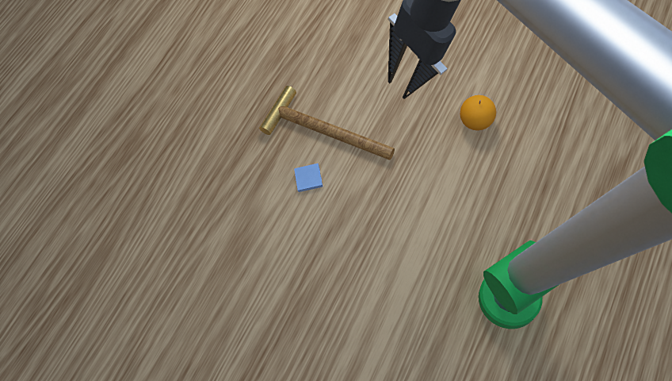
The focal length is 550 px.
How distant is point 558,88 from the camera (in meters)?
1.090

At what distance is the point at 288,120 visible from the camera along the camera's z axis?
1.129m

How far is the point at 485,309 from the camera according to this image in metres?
0.898

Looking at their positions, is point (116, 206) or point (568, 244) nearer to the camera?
point (568, 244)

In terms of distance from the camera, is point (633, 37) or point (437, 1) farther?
point (437, 1)

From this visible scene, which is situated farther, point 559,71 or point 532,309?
point 559,71

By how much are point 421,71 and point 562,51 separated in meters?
0.332

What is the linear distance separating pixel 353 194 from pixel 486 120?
28.6 cm

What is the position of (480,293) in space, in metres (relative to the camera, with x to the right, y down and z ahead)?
(0.241, 0.171, 0.910)

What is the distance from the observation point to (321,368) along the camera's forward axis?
0.924 metres

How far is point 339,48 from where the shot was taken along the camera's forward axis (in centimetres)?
120.6

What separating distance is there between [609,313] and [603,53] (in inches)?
25.73

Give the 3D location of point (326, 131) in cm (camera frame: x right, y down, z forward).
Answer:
(-1.8, -11.8, 109.5)

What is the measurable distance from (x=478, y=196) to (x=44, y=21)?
113.7 centimetres

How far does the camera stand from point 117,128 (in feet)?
3.924

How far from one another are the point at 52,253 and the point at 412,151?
74.1 cm

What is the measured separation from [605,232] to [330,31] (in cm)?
89.0

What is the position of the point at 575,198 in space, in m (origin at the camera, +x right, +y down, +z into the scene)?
(0.434, 0.015, 0.990)

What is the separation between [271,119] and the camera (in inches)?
44.12

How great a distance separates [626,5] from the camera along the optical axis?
38.7 centimetres

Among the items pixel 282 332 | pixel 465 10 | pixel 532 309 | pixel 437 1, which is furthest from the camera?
pixel 465 10

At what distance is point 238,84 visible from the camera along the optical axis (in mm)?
1202

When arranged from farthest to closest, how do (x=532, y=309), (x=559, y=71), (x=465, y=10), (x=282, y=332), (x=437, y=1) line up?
(x=465, y=10) → (x=559, y=71) → (x=282, y=332) → (x=532, y=309) → (x=437, y=1)
